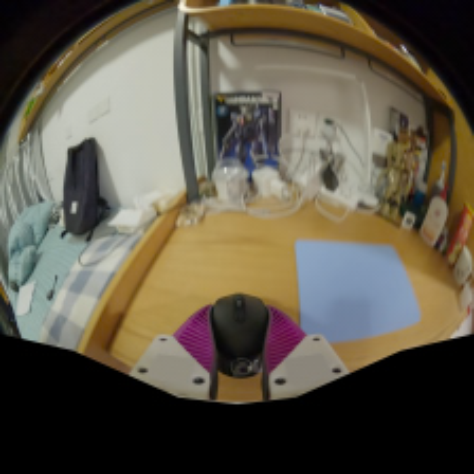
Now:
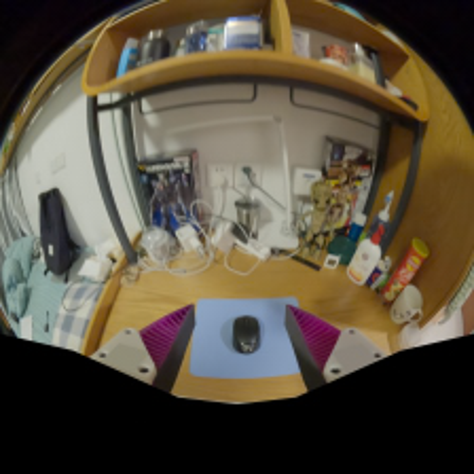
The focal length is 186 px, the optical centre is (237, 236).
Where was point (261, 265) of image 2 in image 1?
[350, 215]
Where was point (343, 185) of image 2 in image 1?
[409, 152]
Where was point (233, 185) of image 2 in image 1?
[314, 135]
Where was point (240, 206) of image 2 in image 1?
[324, 155]
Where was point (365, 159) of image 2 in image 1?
[421, 133]
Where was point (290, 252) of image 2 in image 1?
[372, 208]
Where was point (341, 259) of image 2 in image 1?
[415, 219]
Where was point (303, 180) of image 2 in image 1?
[379, 140]
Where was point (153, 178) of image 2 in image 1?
[233, 111]
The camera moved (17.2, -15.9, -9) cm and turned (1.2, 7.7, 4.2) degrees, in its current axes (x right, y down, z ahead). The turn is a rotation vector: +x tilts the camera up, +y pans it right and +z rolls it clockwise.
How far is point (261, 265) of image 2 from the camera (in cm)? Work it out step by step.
In image 1: (350, 215)
Lens distortion: too large to triangulate
Depth by eye ~ 56.5 cm
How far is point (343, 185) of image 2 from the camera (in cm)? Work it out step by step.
In image 1: (409, 152)
Lens distortion: too large to triangulate
Depth by eye ~ 52.4 cm
